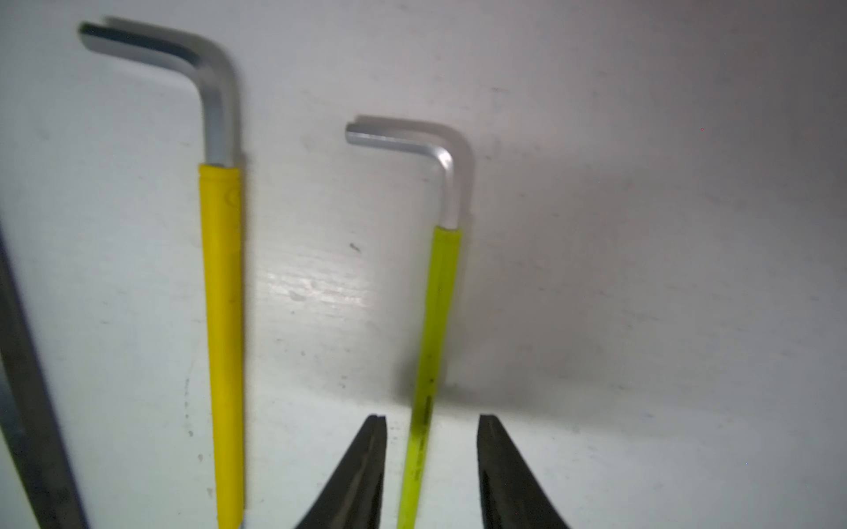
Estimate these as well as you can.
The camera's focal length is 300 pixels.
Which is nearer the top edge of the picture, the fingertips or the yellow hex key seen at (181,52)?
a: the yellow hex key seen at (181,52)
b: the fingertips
a: the yellow hex key seen at (181,52)
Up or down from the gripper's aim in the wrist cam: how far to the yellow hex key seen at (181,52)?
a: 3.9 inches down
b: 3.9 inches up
b: 3.9 inches up
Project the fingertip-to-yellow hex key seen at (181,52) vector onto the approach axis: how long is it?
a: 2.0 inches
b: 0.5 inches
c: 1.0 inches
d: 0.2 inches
c: 1.0 inches
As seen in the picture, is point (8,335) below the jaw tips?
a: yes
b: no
b: no
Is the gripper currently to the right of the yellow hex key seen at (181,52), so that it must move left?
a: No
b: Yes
b: Yes
